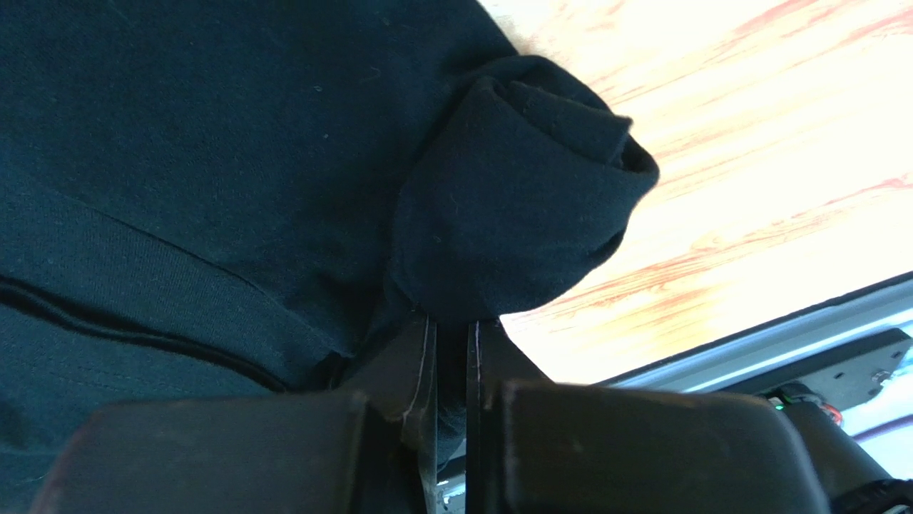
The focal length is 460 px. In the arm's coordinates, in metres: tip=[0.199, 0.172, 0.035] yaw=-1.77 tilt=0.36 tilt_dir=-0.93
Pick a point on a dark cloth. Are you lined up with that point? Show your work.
Dark cloth: at (299, 168)
Spot straight below the gripper: (437, 275)
Offset right in the image: about -0.039 m
Offset up in the image: about 0.045 m
Image right, in the arm's axes = (cos(yaw), sin(yaw)) = (cos(-1.77), sin(-1.77)) = (-0.198, -0.980)
Image up, in the arm's axes = (-sin(yaw), cos(yaw)) = (0.980, -0.198)
Move = offset right * image right + offset up * image up = -0.039 * (-0.198, -0.980) + 0.045 * (0.980, -0.198) = (0.052, 0.029) m
Target = tip + move = (0.199, 0.172) + (0.052, 0.029) = (0.251, 0.201) m
Length of the move = sqrt(0.052^2 + 0.029^2) = 0.060 m
Lined up (within 0.02 m)? 0.060 >= 0.02, so no
